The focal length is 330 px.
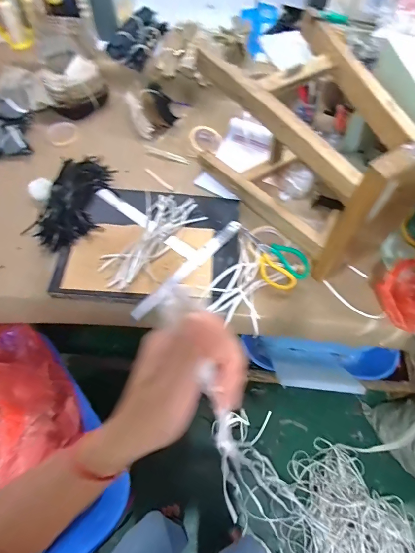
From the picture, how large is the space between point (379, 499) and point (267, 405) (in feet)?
1.56

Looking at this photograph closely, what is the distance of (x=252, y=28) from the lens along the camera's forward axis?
3.596 feet

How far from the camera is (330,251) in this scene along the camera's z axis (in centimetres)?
66.6

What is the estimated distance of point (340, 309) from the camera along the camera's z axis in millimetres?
715

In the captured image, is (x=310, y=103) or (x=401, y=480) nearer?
(x=310, y=103)

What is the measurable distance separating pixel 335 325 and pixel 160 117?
28.63 inches

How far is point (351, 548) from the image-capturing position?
1009 millimetres

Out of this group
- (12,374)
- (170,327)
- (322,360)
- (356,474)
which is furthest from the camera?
(322,360)

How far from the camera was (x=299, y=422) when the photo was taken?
48.72 inches

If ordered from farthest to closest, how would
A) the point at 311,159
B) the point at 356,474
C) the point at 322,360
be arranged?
1. the point at 322,360
2. the point at 356,474
3. the point at 311,159

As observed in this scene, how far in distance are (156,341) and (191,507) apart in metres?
1.13

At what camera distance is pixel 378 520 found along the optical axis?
1046 mm

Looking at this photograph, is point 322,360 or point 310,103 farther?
point 322,360

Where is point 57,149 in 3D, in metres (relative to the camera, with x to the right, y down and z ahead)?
(-0.423, -0.356, 0.966)

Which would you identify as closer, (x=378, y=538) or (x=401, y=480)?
(x=378, y=538)

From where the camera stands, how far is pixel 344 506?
106.1 cm

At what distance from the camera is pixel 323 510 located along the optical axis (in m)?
1.06

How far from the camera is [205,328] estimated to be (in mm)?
197

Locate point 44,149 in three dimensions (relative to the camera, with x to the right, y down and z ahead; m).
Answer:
(-0.451, -0.348, 0.944)

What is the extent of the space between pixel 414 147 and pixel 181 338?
0.50 meters

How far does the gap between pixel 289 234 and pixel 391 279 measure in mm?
239

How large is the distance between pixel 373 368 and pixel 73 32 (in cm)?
146.6

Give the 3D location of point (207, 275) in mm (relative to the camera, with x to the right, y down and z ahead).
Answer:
(1, 1, 725)
